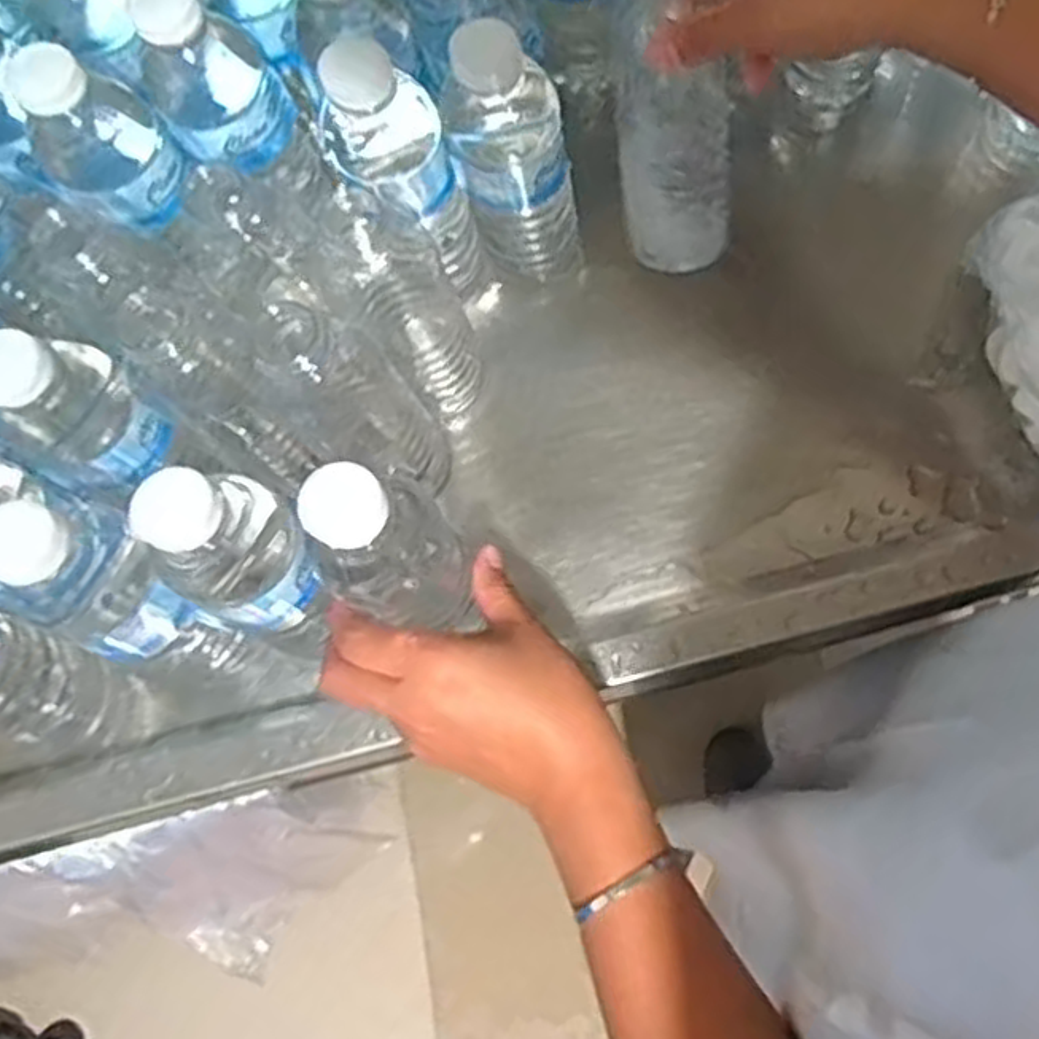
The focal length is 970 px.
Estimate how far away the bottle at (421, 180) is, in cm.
49.9
